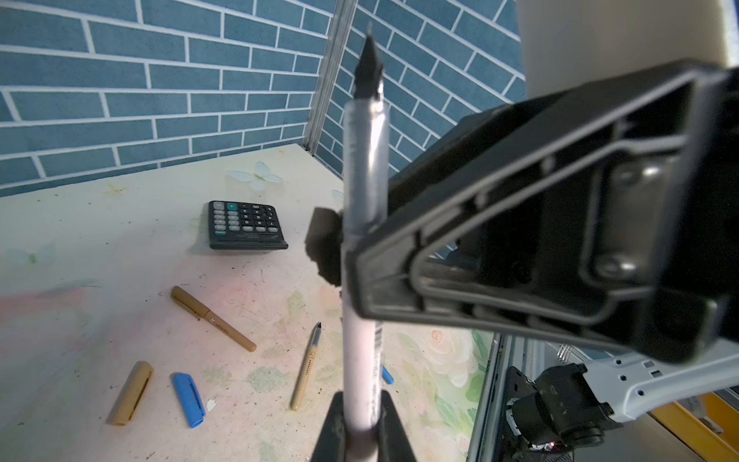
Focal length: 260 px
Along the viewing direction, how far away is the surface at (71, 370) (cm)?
~27.5 cm
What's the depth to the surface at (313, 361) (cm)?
~38.1 cm
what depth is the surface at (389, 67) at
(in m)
~0.625 m
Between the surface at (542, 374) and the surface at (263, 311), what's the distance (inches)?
~17.0 in
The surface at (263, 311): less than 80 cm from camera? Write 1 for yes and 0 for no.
1
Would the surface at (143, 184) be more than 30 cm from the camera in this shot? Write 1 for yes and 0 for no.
1
